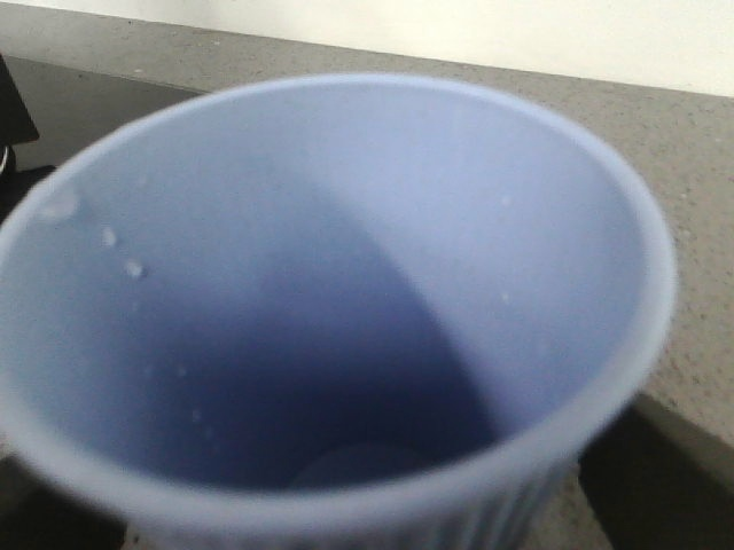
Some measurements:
The gripper's remaining advance to be level with the light blue ribbed cup located at [333, 311] is 18 millimeters.
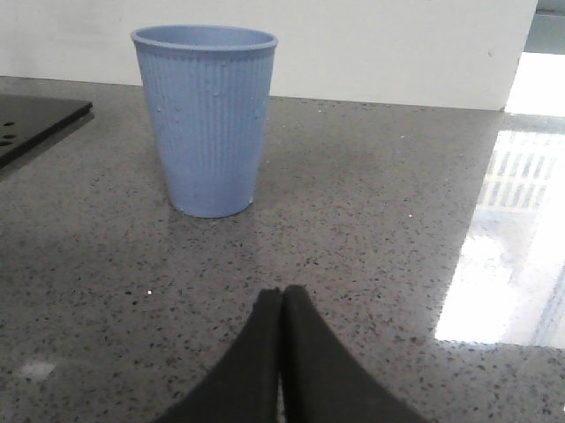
The gripper's remaining advance to be level with the light blue cup located at [207, 119] is 138 millimeters.
